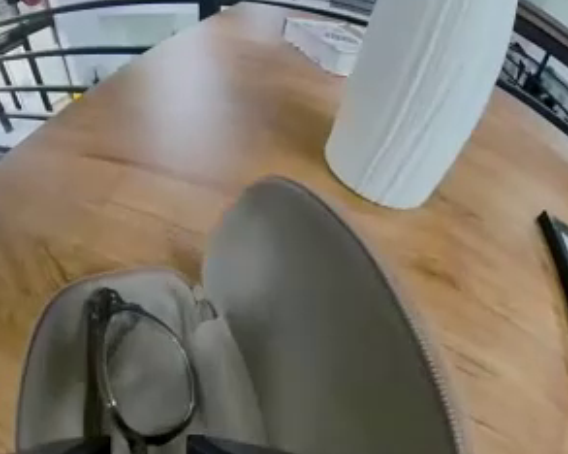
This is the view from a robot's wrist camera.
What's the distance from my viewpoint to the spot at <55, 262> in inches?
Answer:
about 6.0 inches
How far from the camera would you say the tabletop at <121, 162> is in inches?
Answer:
about 8.9 inches
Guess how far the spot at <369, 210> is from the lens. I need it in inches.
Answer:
about 9.6 inches
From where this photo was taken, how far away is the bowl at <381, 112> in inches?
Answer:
no bowl visible
